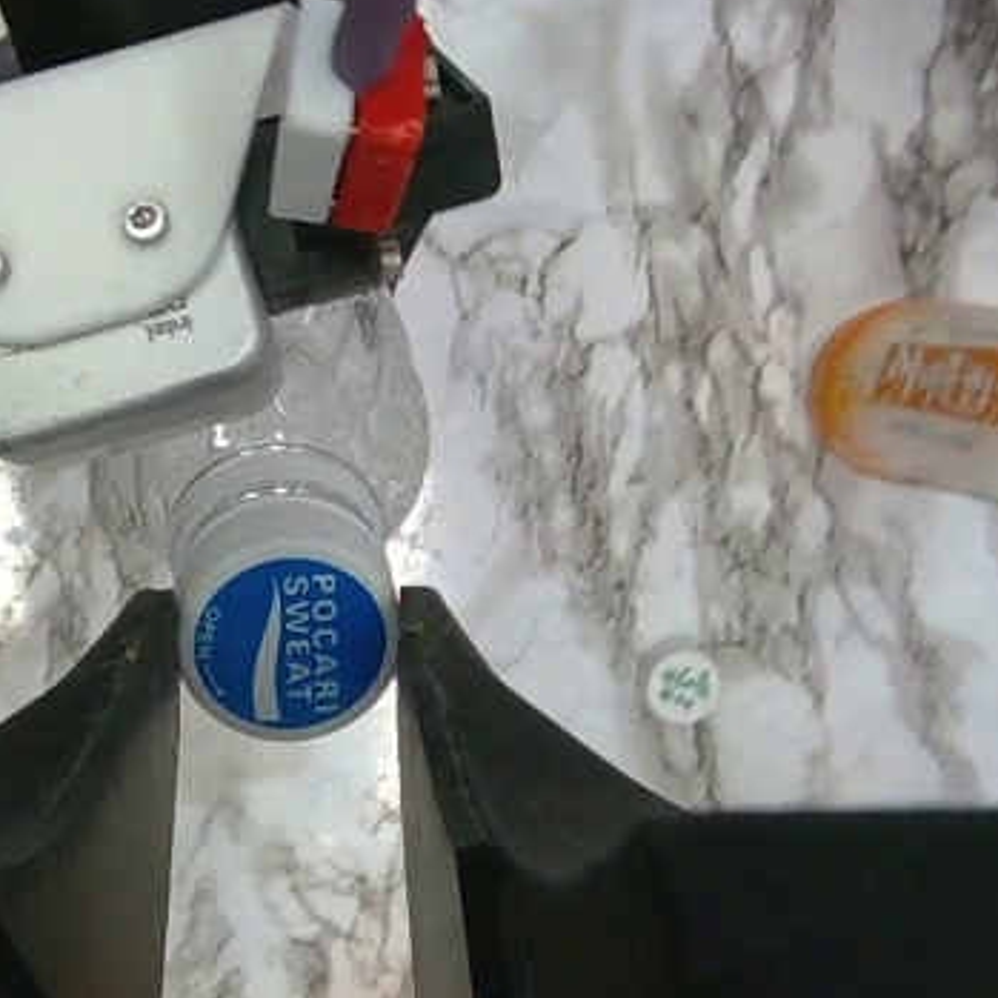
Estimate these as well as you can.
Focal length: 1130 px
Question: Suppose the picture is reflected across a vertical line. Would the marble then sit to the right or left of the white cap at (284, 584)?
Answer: left

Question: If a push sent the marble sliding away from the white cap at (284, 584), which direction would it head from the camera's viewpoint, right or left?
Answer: right

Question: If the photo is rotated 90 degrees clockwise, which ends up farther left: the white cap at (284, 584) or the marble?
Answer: the white cap

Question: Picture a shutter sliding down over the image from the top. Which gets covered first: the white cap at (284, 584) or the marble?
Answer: the marble

